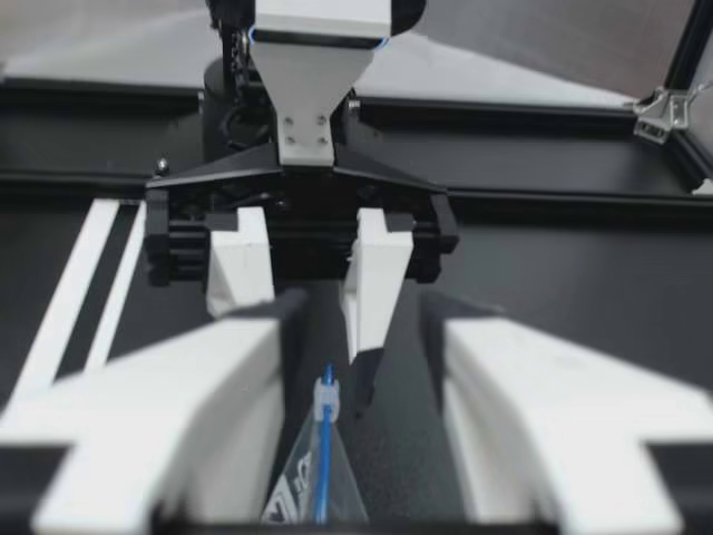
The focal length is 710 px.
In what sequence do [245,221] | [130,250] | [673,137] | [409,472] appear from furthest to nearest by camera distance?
1. [673,137]
2. [130,250]
3. [409,472]
4. [245,221]

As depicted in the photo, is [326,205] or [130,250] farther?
[130,250]

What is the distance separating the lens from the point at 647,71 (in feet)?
3.095

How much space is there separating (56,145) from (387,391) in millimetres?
394

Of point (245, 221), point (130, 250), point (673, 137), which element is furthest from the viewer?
point (673, 137)

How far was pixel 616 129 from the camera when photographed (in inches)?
29.70

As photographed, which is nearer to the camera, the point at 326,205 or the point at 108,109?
the point at 326,205

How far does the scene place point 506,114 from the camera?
740mm

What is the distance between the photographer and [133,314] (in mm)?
482

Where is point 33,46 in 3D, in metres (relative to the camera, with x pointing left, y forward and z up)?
(0.343, 0.761, 0.249)

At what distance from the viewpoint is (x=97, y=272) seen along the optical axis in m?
0.510

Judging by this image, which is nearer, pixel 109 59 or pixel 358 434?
pixel 358 434

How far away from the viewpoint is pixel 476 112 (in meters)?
0.736

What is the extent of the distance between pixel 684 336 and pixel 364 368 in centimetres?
35.5

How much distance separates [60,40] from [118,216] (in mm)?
327

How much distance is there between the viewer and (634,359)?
49.5 cm

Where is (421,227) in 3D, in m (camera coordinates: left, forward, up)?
(-0.028, 0.287, 0.020)

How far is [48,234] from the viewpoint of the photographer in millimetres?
541

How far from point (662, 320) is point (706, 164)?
0.819 feet

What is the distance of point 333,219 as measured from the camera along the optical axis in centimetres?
28.9

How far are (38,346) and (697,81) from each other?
2.466 ft

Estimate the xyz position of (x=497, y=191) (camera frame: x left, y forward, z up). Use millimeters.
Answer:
(-127, 625, 76)

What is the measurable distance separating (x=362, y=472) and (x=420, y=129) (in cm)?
41.6
